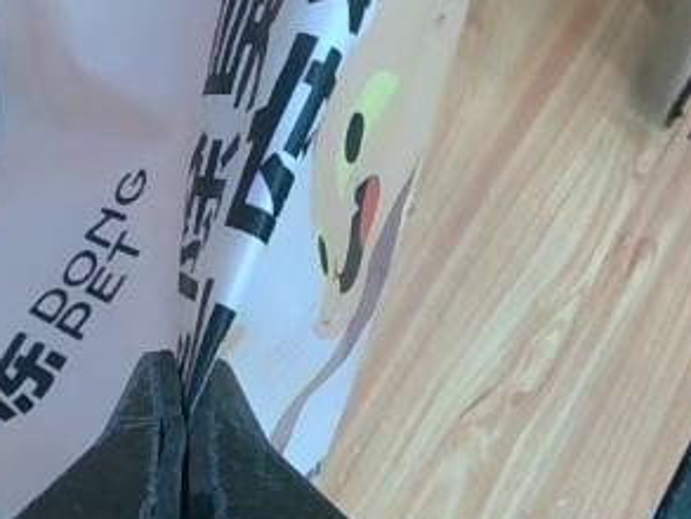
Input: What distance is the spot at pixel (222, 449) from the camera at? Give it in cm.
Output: About 10.4 cm
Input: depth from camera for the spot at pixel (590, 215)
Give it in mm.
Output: About 375 mm
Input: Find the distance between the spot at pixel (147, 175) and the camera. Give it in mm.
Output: About 165 mm
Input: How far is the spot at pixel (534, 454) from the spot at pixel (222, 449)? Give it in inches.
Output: About 10.8 in
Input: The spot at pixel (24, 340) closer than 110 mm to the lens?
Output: No
